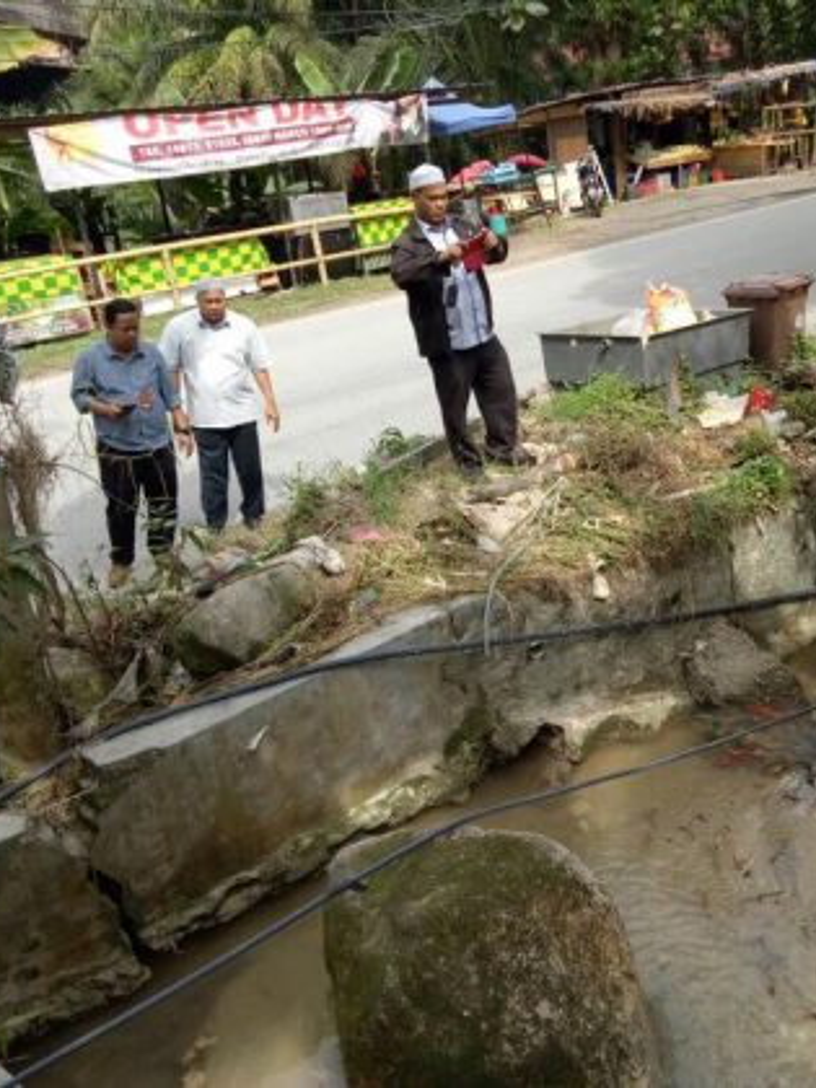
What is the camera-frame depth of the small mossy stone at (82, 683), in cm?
485.7
